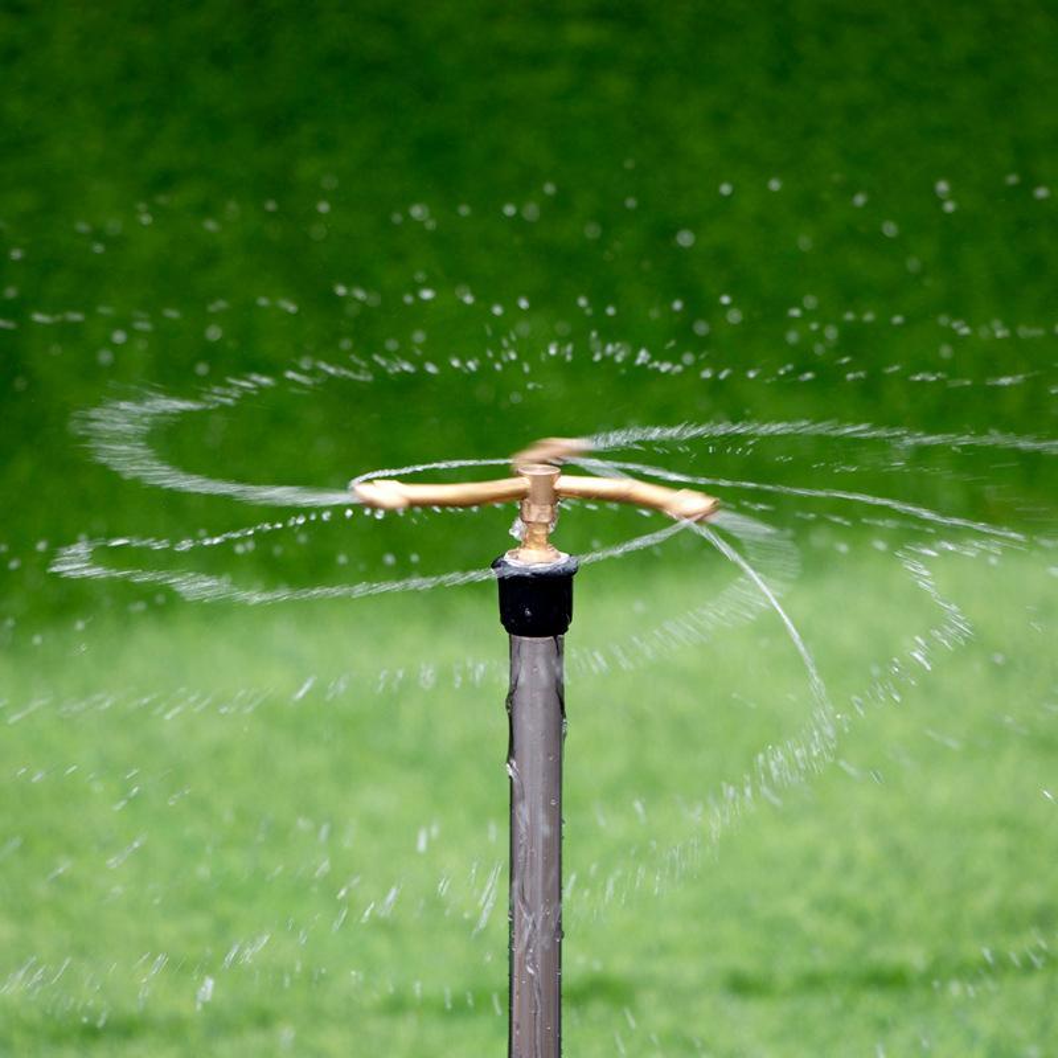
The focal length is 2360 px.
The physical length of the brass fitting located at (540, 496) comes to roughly 0.145 meters.
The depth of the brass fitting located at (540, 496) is 0.941 meters.
